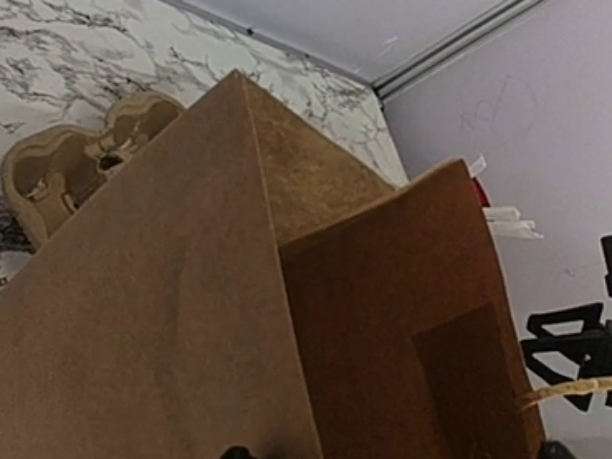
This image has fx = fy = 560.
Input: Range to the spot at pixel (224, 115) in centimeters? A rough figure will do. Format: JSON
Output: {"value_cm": 14}
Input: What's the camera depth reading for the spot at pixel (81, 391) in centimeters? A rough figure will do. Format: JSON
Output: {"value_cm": 16}
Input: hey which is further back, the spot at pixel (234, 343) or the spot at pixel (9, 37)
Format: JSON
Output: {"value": "spot at pixel (9, 37)"}
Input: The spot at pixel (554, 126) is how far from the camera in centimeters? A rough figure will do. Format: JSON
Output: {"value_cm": 84}
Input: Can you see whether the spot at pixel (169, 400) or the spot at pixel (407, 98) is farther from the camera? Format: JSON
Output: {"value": "spot at pixel (407, 98)"}
